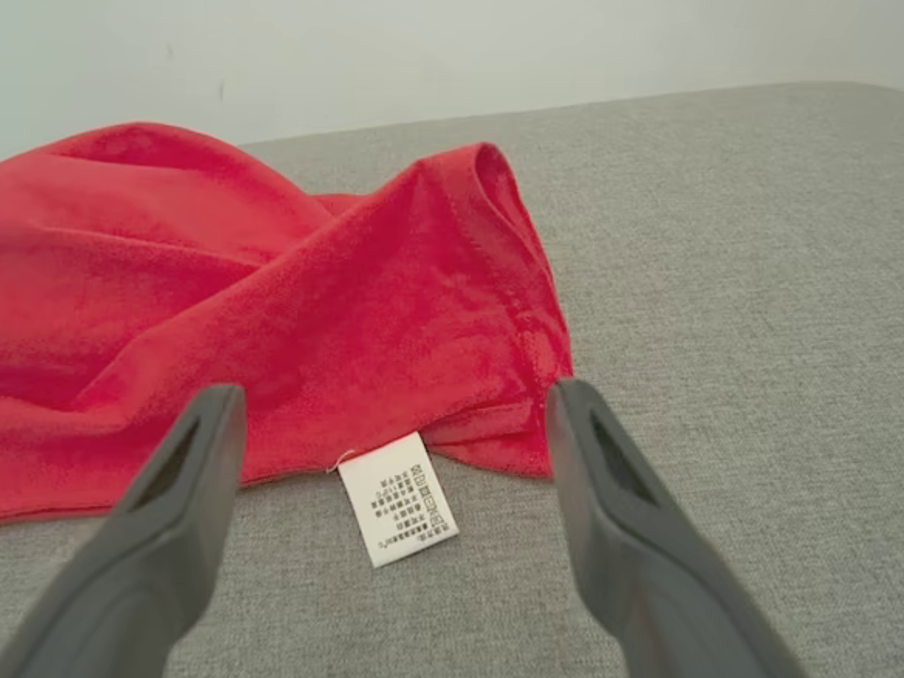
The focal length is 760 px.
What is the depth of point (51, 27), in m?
0.60
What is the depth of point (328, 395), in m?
0.22
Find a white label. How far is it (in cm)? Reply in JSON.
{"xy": [398, 496], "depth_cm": 21.1}
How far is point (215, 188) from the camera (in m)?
0.27
